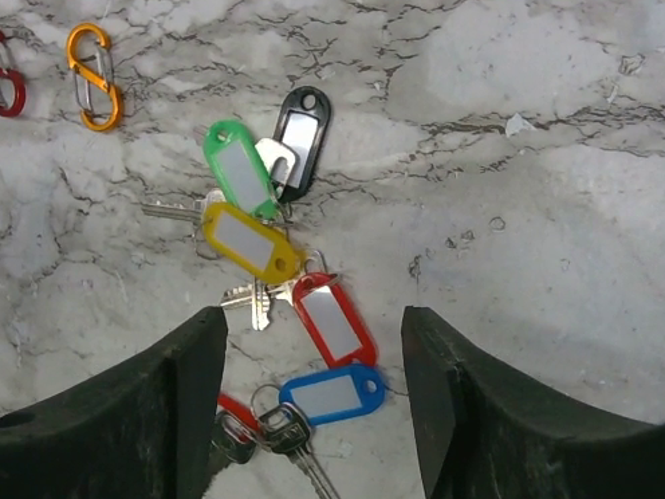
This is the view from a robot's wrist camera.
**Question:** Guess how far the blue tag @ (333, 396) is from the lens.
**Answer:** It's about 22cm away.

**Question:** Guess how far the marble table @ (577, 195) is from the lens.
**Answer:** It's about 19cm away.

**Question:** Guess how far pixel (565, 201) is from the lens.
**Answer:** It's about 19cm away.

**Question:** Guess how far pixel (524, 12) is from the lens.
**Answer:** It's about 19cm away.

**Question:** Guess how far pixel (566, 94) is from the lens.
**Answer:** It's about 19cm away.

**Question:** Guess how far pixel (390, 439) is from the lens.
**Answer:** It's about 22cm away.

**Question:** What's the distance to pixel (181, 272) from the camera position?
**Answer:** Approximately 24cm.

